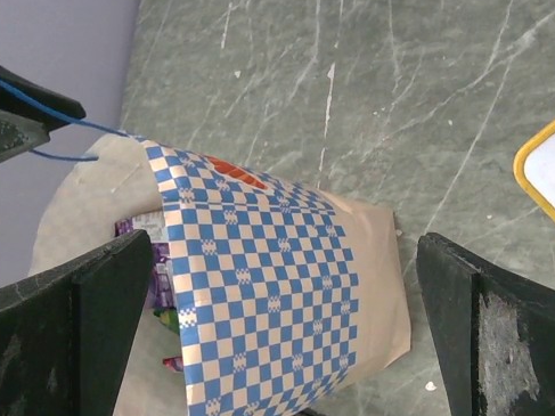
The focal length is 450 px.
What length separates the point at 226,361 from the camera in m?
0.301

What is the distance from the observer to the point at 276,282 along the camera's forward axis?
0.338 m

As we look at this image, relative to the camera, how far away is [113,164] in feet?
1.434

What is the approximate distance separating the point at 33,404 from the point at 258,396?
0.257 metres

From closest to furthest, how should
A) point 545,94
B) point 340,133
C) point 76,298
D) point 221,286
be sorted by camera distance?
point 76,298 → point 221,286 → point 545,94 → point 340,133

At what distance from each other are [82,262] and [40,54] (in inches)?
33.31

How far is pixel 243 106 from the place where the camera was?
26.54 inches

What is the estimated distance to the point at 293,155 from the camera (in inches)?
23.61

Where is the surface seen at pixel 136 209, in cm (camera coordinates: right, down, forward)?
(-15.5, 0.1, 50.2)

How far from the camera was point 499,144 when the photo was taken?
1.413 feet

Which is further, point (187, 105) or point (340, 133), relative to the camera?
point (187, 105)

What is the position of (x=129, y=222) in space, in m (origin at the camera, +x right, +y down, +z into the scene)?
(-0.164, 0.016, 0.507)

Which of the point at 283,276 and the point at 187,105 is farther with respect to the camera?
the point at 187,105

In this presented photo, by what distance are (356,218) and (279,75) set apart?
28.4 centimetres

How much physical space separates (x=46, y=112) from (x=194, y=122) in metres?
0.388

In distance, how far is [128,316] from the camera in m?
0.132

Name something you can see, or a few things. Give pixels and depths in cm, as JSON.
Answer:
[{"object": "bag", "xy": [258, 278], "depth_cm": 32.6}]

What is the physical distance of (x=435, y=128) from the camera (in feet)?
1.560
